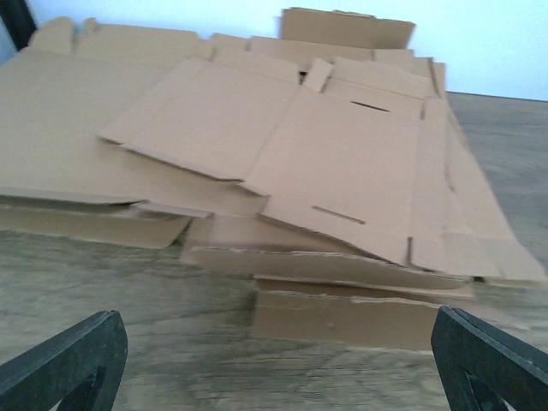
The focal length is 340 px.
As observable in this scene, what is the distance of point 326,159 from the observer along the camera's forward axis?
0.356m

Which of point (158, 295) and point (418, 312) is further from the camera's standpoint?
point (158, 295)

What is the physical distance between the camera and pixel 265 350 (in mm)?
233

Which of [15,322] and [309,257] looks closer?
[309,257]

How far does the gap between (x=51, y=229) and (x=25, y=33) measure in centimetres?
37.9

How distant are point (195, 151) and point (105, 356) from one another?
27.5cm

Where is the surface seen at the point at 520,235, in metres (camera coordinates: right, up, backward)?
(0.239, -0.026, -0.327)

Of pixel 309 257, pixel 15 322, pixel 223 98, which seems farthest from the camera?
pixel 223 98

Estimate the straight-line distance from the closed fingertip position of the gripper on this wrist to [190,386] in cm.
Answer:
15.4

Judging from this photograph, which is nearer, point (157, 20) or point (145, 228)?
point (145, 228)

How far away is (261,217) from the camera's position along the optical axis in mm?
294

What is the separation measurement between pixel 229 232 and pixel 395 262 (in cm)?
13.9

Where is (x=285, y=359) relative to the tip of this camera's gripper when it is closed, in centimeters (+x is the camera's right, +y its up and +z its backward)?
(0.5, -6.9, -13.5)

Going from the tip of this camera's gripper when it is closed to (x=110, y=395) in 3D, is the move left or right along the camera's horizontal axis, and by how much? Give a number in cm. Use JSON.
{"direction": "left", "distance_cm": 4.4}

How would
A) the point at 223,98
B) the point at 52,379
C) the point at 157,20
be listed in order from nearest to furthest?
the point at 52,379, the point at 223,98, the point at 157,20

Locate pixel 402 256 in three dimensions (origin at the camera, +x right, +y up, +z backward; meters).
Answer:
(0.104, -0.040, -0.279)

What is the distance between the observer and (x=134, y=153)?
0.333m

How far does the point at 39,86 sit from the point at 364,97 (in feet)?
1.322

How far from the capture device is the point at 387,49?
479 mm

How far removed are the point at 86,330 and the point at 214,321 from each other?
0.569 ft

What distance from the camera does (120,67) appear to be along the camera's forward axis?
1.461ft

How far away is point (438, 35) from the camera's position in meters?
0.478

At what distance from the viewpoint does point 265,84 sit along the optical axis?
0.434 m

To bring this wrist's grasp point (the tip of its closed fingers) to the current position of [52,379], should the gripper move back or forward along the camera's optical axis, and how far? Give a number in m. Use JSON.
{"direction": "back", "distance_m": 0.029}

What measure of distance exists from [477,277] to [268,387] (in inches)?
7.43

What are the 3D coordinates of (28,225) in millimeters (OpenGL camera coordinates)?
(-197, -14, -262)

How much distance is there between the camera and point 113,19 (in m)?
0.475
